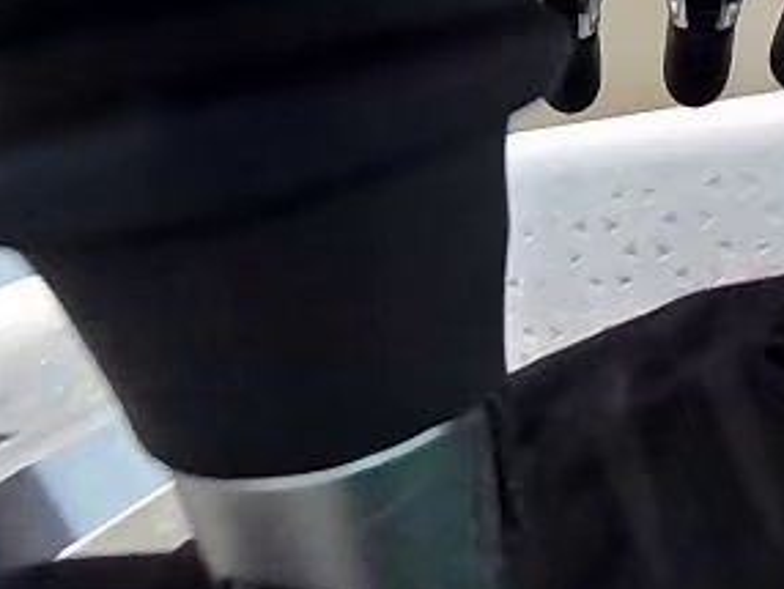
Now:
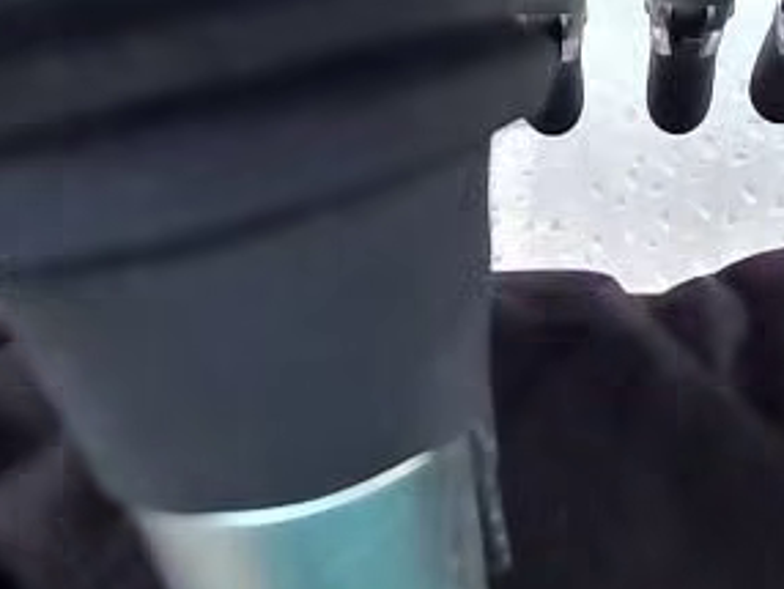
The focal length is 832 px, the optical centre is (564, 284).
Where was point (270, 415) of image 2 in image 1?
moved
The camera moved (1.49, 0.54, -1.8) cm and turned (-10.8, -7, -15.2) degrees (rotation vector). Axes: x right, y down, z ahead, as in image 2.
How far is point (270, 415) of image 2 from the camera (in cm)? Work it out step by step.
Same point in image 1: it moved, so can't triangulate
Estimated depth ~ 6.0 cm
